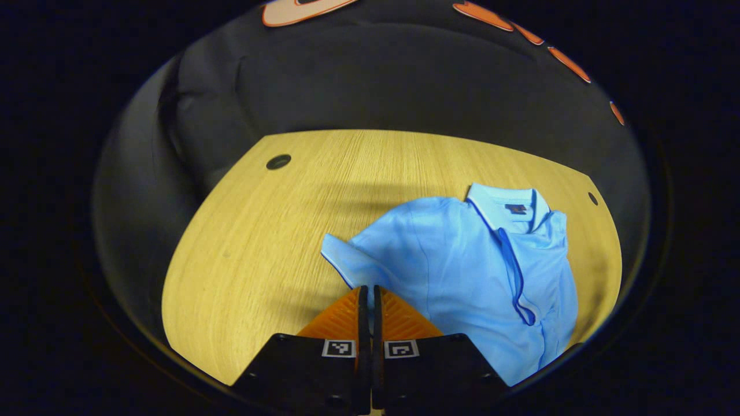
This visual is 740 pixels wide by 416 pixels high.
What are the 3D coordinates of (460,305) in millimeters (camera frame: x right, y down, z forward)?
(95, 111, 154)

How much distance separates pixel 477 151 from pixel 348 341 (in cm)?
44.6

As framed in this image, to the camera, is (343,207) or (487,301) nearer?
(487,301)

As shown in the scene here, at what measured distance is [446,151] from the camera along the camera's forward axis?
13.83 inches

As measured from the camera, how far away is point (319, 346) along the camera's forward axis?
61 millimetres

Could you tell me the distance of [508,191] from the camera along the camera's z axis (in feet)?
0.828

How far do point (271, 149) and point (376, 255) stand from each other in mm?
395

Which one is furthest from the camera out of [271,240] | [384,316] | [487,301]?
[271,240]

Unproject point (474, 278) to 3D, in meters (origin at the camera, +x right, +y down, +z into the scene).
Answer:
(0.118, 0.085, 0.172)

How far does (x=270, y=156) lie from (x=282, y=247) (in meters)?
0.275

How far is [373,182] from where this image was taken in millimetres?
293

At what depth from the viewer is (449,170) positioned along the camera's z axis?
0.309 metres

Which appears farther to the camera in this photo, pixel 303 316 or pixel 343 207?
pixel 343 207

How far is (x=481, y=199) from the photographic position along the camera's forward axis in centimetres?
23.9

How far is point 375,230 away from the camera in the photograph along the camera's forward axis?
222 millimetres

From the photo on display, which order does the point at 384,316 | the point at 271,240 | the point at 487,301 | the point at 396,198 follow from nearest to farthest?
the point at 384,316
the point at 487,301
the point at 271,240
the point at 396,198

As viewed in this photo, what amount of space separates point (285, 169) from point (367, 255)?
0.266 meters

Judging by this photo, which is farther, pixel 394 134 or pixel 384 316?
pixel 394 134

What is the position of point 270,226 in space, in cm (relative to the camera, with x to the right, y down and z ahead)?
(-14.5, 2.3, 24.3)

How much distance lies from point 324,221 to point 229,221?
0.178 metres

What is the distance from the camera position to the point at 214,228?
24.0 centimetres

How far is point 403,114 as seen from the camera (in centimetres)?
35.1

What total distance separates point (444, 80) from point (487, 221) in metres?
0.309
